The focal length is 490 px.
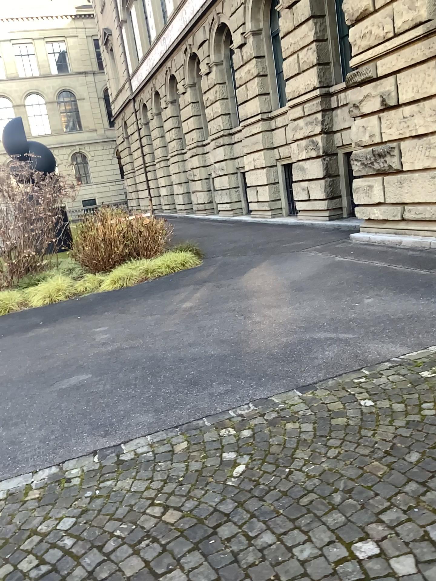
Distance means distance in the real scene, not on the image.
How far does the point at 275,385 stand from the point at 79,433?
4.73 ft

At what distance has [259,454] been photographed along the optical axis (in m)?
2.78

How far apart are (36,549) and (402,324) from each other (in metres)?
3.40

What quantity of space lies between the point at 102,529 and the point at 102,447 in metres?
0.82

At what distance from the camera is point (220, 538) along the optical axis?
219 centimetres

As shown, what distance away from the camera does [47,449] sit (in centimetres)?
325

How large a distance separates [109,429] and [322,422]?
147 centimetres

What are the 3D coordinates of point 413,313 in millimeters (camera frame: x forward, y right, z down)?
(4629, 1867, 276)

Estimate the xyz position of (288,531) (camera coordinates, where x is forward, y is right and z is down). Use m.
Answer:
(2.15, 0.31, 1.09)

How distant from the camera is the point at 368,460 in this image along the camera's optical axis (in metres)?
2.54

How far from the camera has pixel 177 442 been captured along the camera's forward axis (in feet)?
10.0

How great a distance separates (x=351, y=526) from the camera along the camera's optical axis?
2105mm

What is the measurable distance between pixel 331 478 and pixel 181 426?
116cm

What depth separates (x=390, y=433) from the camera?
9.02 feet

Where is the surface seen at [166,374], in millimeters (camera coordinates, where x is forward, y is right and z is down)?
(4230, -444, 785)

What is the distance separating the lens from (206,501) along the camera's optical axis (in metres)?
2.44

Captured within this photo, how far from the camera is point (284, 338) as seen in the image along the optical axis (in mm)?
4609
